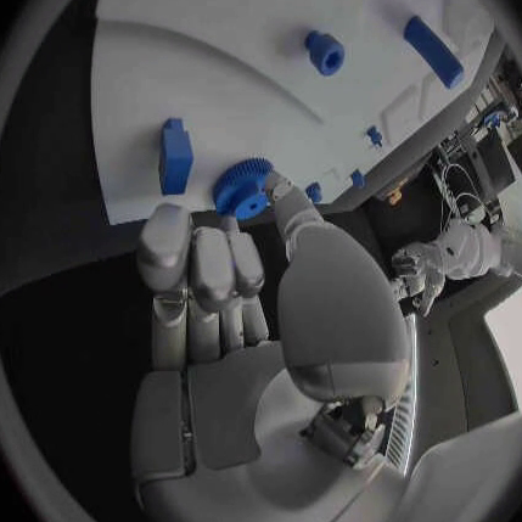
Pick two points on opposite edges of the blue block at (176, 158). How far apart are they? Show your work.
Actual size ~ 3.1 cm
Edges: (176, 118), (176, 194)
Size in the image = 194 - 118 = 76 px
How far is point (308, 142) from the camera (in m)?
0.135
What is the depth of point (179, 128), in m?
0.065
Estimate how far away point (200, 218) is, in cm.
16.3
